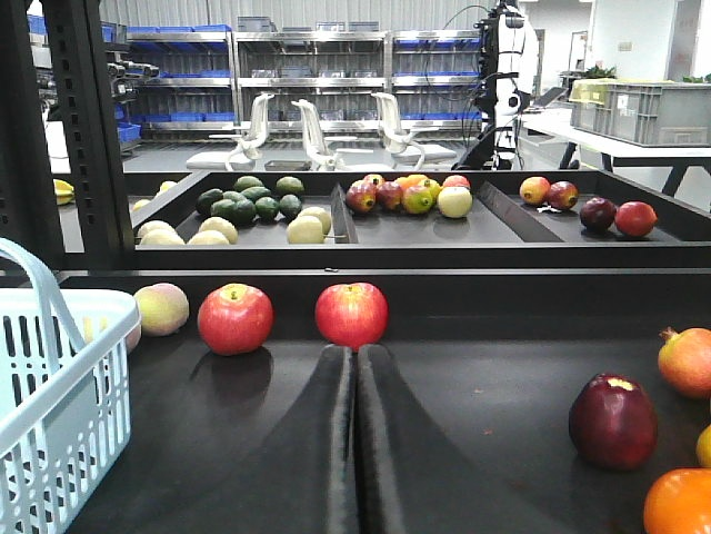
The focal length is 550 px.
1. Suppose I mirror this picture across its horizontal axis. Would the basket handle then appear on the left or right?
left
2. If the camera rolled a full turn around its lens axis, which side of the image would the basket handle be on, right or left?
left
